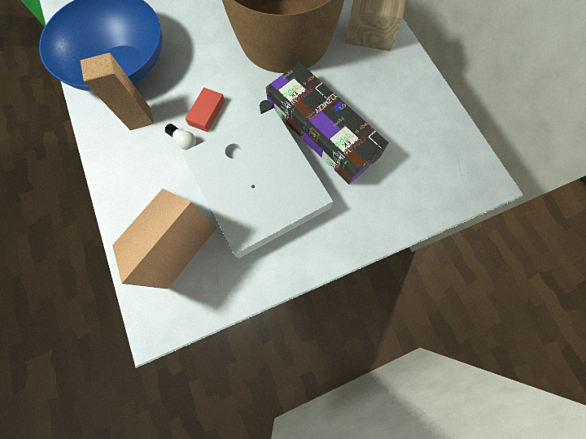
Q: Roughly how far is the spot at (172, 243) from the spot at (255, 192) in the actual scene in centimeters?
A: 12.4
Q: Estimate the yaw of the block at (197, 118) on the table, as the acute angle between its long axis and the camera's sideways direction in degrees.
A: 67
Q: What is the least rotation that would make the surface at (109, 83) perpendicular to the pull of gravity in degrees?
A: 90
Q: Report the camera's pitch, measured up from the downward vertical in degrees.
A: 16
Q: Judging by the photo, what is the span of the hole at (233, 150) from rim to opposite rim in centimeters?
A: 2.4
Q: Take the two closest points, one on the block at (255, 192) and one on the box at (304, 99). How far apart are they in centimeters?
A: 0.8
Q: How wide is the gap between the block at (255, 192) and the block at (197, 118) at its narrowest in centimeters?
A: 3.3
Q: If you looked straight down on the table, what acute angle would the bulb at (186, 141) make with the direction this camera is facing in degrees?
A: 53
